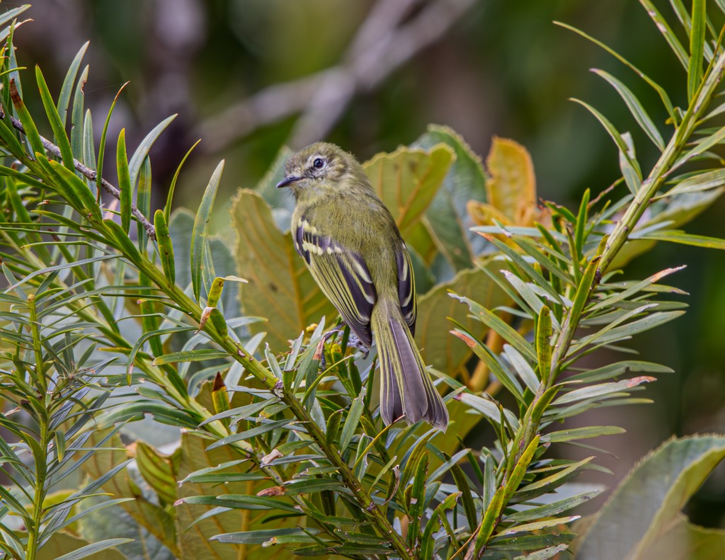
The camera sees the yellowing leaf @ (273, 273) at a depth of 33cm.
The bird @ (362, 272) sits 41cm from the camera.
The maximum extent of the bird @ (362, 272) is roughly 11cm.
